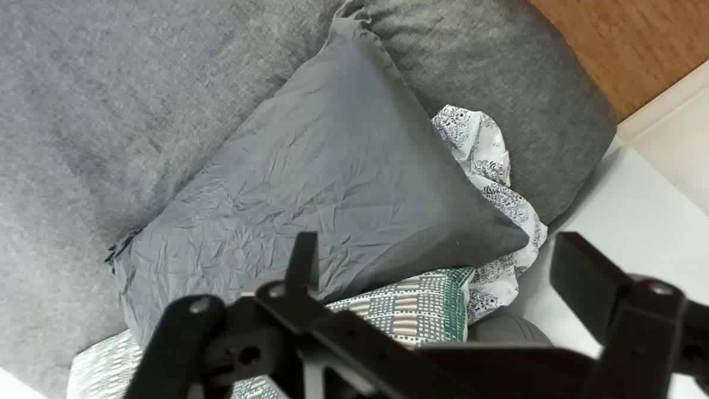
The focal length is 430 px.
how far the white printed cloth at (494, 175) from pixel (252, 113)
40.2 centimetres.
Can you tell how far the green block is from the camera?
No green block in view.
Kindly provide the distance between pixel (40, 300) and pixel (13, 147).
43.8 centimetres.
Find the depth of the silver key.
Not in the image.
